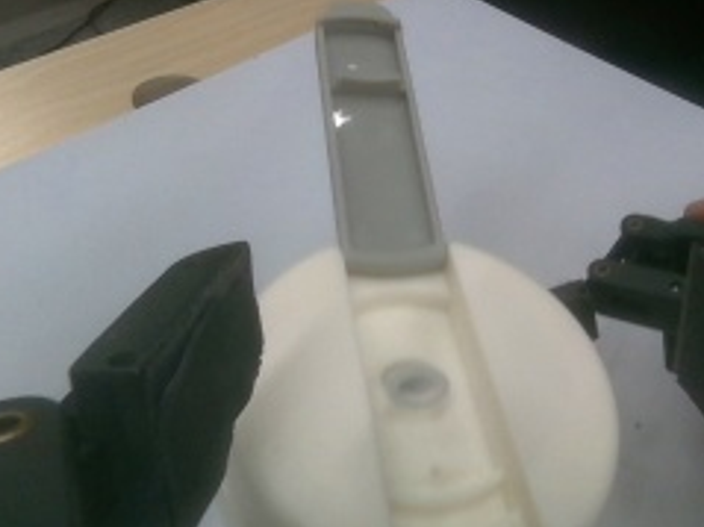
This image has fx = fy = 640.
<question>So how far is the point at x=584, y=189 from the lid seen at x=431, y=434?</question>
<answer>Just about 0.283 metres.</answer>
<question>So how far is the point at x=449, y=345 from the point at x=278, y=387?</question>
<answer>Just about 0.037 metres.</answer>
<question>So how far is the point at x=493, y=145 from the point at x=678, y=398?</question>
<answer>Just about 0.181 metres.</answer>
